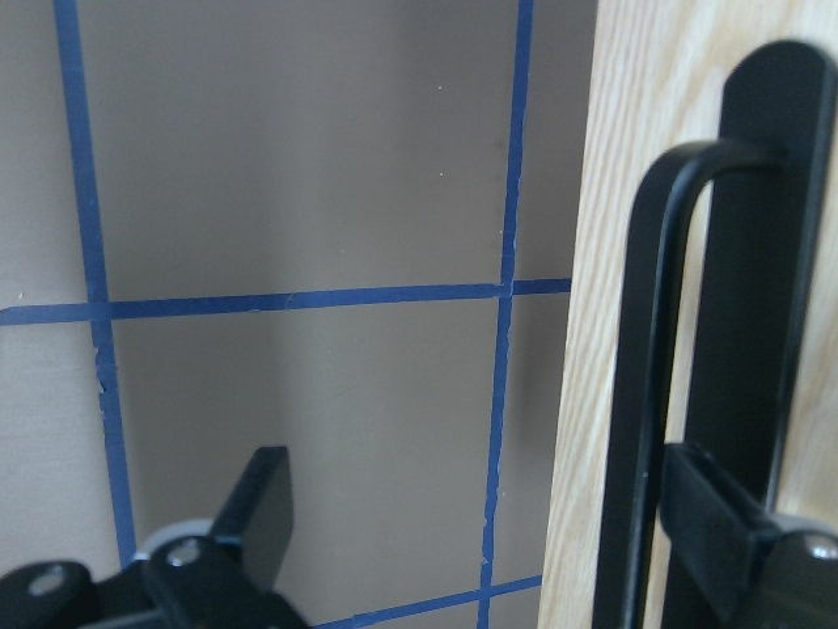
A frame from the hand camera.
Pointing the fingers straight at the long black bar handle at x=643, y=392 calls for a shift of 3.6 cm to the right and 2.6 cm up.
